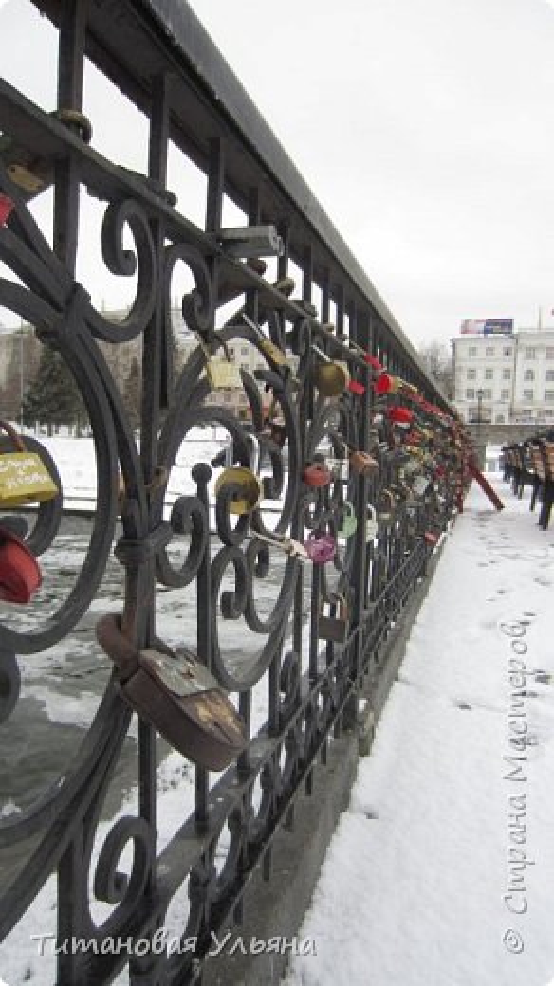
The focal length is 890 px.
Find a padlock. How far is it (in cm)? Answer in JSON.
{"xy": [175, 698], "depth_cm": 66.4}
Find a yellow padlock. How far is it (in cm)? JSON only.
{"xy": [241, 480], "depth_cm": 88.7}
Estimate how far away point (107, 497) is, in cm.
67.8
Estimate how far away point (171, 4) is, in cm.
68.3
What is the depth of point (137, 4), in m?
0.657
